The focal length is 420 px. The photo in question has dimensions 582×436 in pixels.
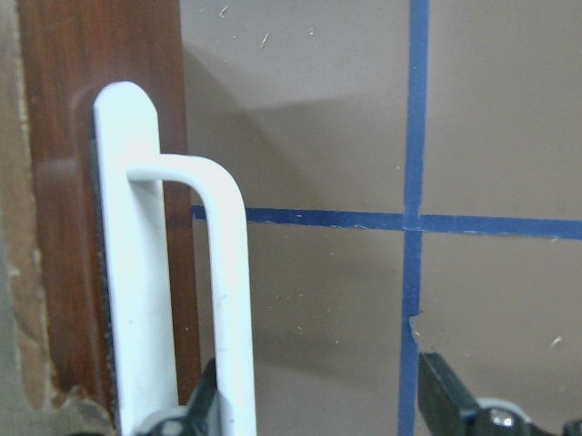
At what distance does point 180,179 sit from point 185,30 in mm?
199

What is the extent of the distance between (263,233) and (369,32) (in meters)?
0.135

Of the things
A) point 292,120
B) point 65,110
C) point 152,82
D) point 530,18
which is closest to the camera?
point 65,110

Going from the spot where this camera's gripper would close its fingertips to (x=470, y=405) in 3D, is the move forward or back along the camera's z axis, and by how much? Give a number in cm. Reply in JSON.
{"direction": "back", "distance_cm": 4.6}

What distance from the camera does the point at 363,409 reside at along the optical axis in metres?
0.261

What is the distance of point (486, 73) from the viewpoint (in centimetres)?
21.7

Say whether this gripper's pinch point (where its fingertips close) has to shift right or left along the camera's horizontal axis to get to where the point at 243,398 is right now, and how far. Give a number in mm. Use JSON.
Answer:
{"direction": "left", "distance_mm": 26}

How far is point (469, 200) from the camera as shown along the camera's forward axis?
227 mm

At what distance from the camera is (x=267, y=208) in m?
0.270

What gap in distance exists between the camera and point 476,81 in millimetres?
219

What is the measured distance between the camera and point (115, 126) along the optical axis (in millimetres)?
117

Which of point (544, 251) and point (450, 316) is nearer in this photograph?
point (544, 251)

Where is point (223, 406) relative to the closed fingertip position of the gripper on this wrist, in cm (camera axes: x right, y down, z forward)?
(-3.2, -0.3, -3.7)

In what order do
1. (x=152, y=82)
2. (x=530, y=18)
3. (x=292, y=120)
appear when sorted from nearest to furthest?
(x=152, y=82) → (x=530, y=18) → (x=292, y=120)

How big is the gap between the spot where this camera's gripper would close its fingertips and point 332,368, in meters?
0.112

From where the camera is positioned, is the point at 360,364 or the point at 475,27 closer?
the point at 475,27

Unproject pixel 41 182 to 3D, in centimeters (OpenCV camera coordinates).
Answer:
(-6.2, -0.9, 10.4)

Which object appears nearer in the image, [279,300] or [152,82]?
[152,82]

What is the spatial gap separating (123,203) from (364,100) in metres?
0.163

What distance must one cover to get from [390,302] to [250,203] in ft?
0.351

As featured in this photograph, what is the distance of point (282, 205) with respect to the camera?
0.266m

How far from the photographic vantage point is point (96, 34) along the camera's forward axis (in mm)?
115

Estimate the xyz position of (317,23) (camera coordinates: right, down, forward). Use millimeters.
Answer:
(15, -115, 246)

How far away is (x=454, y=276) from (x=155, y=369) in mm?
167

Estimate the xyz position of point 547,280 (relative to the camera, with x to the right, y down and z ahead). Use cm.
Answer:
(13.2, 3.1, 21.7)

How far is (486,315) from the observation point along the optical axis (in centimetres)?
23.0

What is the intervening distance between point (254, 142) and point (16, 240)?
179mm
